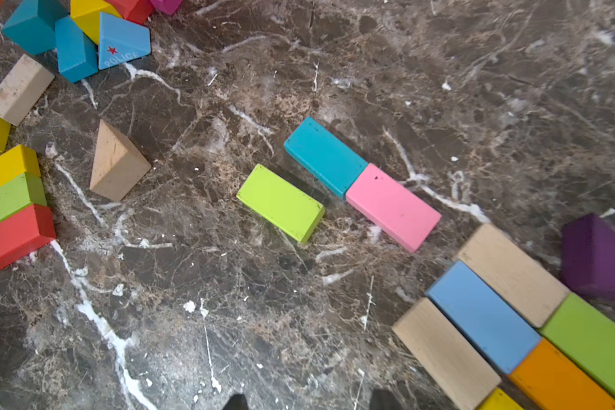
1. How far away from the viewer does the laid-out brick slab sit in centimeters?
Approximately 18.3 cm.
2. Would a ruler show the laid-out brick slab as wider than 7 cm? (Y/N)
N
